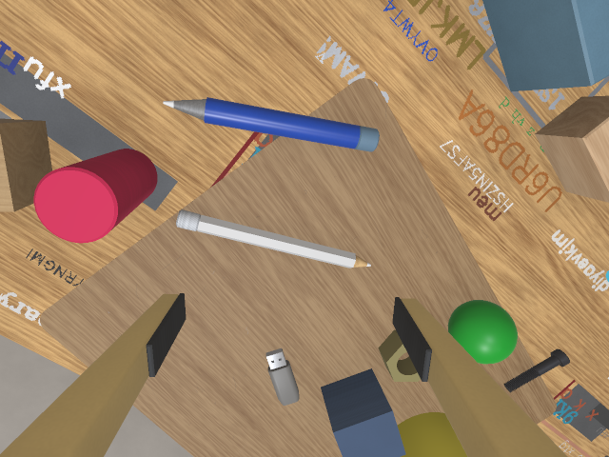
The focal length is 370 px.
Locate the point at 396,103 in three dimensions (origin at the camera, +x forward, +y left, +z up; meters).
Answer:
(0.223, -0.055, 0.076)

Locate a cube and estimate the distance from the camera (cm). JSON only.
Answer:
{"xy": [362, 417], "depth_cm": 24.4}

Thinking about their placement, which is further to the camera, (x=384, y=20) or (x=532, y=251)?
(x=532, y=251)

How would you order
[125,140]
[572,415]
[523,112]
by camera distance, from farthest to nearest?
[572,415] > [523,112] > [125,140]

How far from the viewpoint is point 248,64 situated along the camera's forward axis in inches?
7.99

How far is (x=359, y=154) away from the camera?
22.9cm

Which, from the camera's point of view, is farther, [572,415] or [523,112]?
[572,415]

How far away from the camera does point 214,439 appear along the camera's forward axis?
279mm

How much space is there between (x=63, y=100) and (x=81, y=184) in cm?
8.7

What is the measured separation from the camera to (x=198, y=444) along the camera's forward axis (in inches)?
10.94

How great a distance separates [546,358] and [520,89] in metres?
0.217

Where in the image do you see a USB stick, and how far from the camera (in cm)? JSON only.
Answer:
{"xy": [282, 377], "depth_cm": 26.0}

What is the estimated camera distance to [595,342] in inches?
12.15

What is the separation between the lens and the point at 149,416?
0.864 feet

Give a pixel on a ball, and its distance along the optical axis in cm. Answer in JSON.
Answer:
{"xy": [483, 330], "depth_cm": 24.0}

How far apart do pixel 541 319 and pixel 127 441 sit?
2.171 ft

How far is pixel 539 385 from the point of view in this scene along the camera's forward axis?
1.029ft

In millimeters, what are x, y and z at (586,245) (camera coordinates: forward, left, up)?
(277, -207, -12)

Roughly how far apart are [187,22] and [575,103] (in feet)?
0.787

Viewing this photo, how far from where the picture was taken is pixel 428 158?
237 mm

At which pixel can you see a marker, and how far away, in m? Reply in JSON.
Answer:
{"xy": [279, 123], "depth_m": 0.202}

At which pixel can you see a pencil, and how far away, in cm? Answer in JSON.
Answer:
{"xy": [267, 240], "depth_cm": 22.5}

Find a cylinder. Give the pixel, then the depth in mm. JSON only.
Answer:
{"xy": [94, 194], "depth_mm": 141}
